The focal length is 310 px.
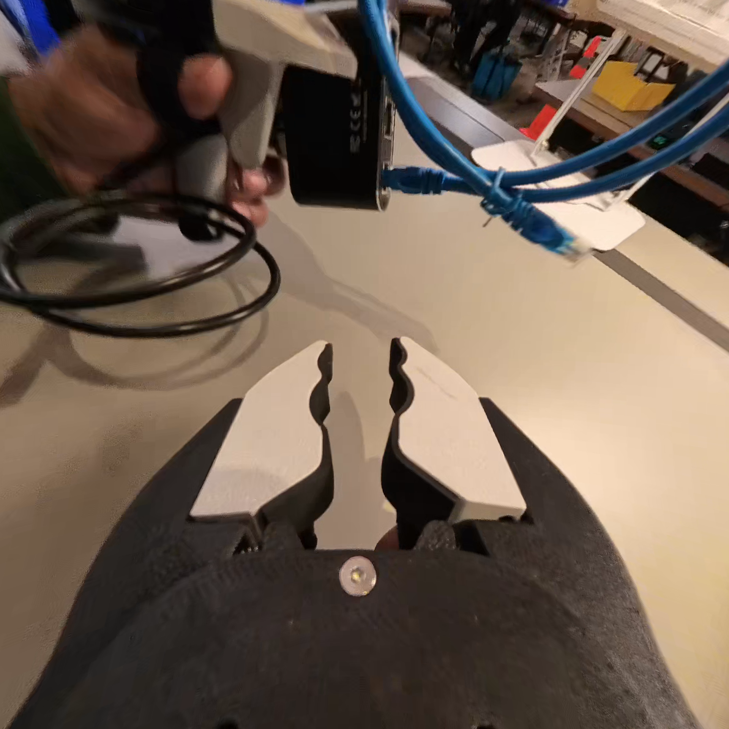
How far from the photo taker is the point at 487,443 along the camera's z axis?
0.079 m

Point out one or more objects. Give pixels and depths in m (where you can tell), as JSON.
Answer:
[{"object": "blue ethernet cord", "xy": [417, 122]}, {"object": "twist tie", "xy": [499, 189]}, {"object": "table", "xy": [493, 374], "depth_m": 0.241}]

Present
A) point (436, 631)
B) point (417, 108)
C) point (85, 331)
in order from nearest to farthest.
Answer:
point (436, 631) → point (417, 108) → point (85, 331)

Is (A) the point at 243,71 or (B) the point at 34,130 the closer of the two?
(A) the point at 243,71

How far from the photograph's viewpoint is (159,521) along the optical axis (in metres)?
0.062

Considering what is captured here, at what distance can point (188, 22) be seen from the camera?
0.391ft

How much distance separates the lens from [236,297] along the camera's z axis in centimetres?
23.1

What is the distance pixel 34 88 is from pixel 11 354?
14.0 centimetres

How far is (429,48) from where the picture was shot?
349.7cm

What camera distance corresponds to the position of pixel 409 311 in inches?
10.17

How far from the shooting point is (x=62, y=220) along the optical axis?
0.529 ft

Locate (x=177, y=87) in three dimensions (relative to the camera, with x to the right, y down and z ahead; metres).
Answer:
(-0.079, -0.117, 0.129)

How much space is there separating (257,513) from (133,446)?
0.485 feet

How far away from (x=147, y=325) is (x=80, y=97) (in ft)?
0.386

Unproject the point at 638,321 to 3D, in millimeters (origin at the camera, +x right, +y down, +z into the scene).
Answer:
(281, -44, 314)

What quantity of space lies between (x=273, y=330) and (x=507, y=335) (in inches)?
7.71

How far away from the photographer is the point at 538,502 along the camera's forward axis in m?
0.065

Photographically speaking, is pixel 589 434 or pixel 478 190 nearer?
pixel 478 190
